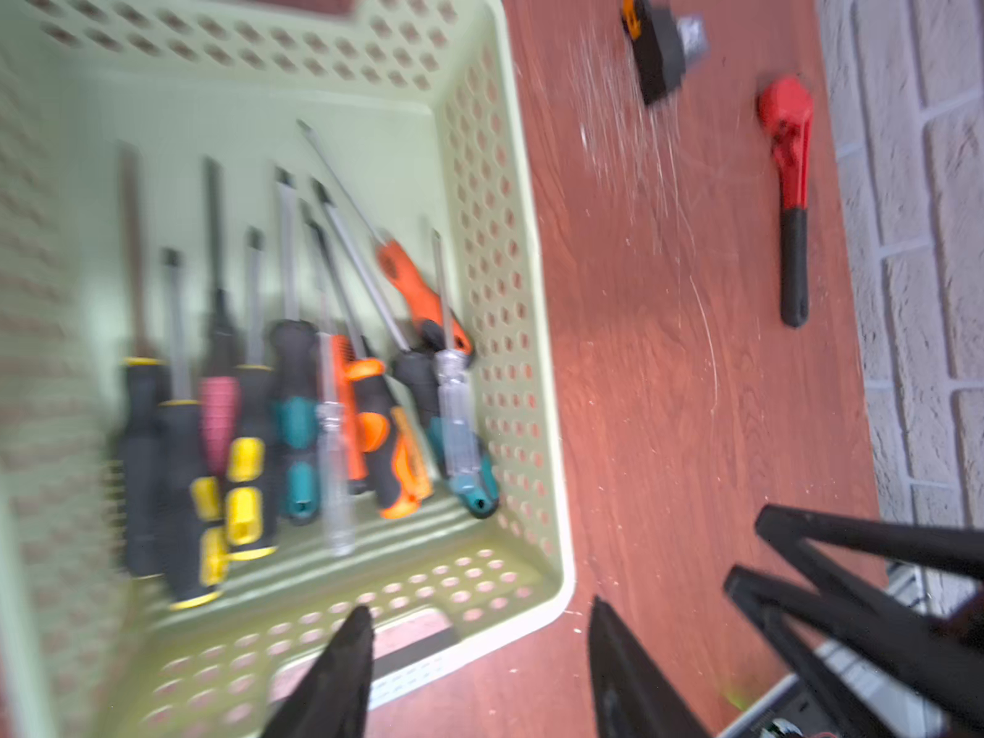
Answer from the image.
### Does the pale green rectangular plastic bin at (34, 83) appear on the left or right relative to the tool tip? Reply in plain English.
To line up with the pale green rectangular plastic bin at (34, 83), the gripper must shift left.

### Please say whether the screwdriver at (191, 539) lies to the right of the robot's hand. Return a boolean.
False

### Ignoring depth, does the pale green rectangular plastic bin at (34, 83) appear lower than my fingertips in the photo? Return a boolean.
False.

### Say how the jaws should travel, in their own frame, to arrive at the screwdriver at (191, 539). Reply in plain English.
Using the gripper's own axes, the move from the fingertips to the screwdriver at (191, 539) is 5.0 inches left, 2.0 inches down and 2.7 inches forward.

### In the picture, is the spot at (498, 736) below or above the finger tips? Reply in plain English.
In the picture, the spot at (498, 736) is below the finger tips.

